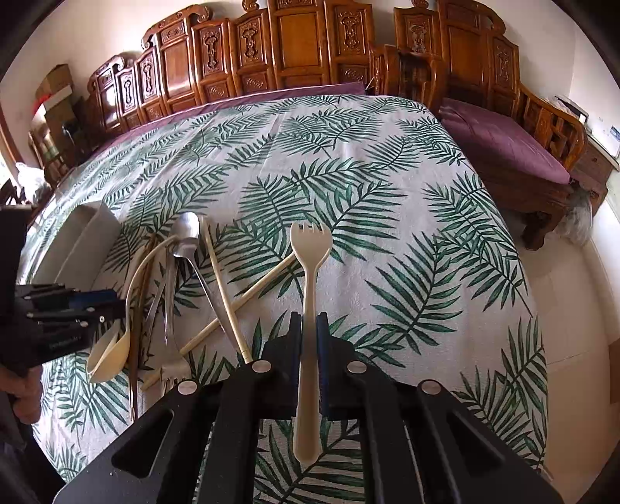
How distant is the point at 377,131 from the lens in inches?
13.11

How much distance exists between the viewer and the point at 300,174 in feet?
0.90

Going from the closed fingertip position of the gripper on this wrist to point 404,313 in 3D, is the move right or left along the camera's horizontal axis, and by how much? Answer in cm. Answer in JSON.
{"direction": "right", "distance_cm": 7.0}

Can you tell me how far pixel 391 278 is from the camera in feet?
0.60

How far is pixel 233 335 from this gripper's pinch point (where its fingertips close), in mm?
72

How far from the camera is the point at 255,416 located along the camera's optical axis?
6.1 centimetres

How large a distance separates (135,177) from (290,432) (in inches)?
19.05

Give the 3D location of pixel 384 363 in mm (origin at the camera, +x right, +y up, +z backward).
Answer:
(51, -68, -146)

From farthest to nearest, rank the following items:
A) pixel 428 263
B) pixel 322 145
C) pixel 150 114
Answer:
pixel 150 114 → pixel 322 145 → pixel 428 263

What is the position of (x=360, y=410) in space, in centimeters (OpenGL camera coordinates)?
(1.7, -4.9, -6.6)

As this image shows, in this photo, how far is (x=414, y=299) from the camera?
0.17 m

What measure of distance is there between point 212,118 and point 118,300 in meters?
0.48

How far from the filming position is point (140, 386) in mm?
143

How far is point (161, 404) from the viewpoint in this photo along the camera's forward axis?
2.19 inches

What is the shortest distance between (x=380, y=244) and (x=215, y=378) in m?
0.17

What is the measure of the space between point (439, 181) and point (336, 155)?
138mm

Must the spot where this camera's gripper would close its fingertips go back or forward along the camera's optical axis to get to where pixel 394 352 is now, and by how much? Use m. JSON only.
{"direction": "forward", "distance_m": 0.020}

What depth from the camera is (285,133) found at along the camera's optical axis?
351mm

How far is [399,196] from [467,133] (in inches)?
21.58

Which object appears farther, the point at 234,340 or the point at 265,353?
the point at 234,340

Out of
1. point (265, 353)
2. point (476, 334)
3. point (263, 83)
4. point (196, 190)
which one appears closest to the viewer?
point (265, 353)

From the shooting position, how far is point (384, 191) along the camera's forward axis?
0.800 ft

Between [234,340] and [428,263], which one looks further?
[428,263]

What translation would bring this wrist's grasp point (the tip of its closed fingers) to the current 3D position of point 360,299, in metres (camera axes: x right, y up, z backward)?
(0.038, 0.008, -0.046)

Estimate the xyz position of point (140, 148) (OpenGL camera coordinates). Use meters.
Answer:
(-0.445, 0.299, -0.463)

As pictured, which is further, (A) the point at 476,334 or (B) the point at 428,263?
(B) the point at 428,263

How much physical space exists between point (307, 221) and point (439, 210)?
0.459 feet
